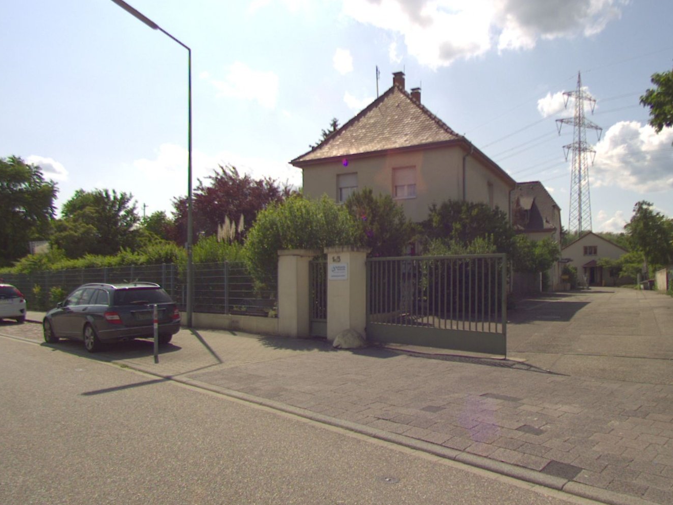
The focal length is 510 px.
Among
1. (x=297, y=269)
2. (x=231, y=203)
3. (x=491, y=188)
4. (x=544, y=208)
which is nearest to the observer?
(x=297, y=269)

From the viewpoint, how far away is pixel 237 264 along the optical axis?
16875mm

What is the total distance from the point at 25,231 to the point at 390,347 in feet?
133

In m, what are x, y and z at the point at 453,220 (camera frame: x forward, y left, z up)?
(19.69, -4.60, 1.22)

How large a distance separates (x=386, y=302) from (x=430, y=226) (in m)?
10.2

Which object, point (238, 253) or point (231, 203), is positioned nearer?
point (238, 253)

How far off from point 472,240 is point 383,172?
6.03 meters

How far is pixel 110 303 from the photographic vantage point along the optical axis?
1122cm

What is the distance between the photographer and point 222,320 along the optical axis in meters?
14.7

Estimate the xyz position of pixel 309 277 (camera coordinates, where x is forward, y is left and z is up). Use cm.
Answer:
(1276, 64, -62)

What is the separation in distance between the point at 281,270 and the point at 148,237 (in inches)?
1807

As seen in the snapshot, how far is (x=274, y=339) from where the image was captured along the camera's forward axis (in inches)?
490

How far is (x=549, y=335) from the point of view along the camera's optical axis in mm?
12560

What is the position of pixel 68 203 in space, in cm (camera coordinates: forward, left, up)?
(5153, 2550, 452)

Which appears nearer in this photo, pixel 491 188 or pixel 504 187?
pixel 491 188

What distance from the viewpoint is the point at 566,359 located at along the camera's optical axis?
352 inches

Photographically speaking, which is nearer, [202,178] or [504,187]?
[202,178]

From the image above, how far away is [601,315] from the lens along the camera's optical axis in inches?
648

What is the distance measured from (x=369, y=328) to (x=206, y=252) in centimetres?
742

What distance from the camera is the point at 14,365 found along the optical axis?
9.78 metres

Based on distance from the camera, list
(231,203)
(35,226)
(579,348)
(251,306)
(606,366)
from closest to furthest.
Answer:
(606,366) → (579,348) → (251,306) → (231,203) → (35,226)

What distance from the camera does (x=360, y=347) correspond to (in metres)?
10.7

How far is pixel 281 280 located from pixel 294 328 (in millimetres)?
1225
